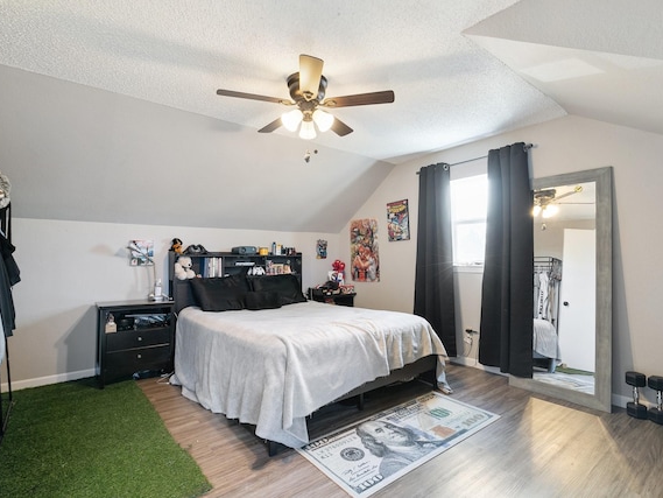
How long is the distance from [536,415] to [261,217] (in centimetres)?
375

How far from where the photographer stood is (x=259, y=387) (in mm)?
2236

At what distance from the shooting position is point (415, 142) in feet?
12.7

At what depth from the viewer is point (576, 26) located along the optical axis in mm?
1584

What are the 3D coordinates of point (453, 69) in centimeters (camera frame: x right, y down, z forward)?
(86, -125, 232)

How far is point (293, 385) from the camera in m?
2.14

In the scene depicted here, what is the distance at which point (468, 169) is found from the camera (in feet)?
13.1

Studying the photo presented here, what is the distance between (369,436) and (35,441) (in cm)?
227

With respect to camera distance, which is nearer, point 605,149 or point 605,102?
point 605,102

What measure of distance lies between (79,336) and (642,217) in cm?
545

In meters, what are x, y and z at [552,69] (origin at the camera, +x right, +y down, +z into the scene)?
(1.42, -1.15, 2.11)

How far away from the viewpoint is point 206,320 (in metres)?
3.19

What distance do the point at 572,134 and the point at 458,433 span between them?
2.86 meters

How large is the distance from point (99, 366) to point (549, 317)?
4.40 metres

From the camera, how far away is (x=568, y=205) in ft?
10.4

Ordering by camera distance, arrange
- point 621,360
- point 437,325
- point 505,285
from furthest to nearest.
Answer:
point 437,325, point 505,285, point 621,360

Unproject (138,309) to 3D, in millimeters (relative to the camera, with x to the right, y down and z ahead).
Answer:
(-2089, 657, 3665)

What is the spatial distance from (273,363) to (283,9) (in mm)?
2036

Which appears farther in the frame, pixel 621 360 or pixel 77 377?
pixel 77 377

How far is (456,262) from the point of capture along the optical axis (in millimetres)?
4165

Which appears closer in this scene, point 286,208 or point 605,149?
point 605,149

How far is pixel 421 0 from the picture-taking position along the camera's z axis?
1683mm

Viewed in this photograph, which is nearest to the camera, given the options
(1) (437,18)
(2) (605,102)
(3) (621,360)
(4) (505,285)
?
(1) (437,18)
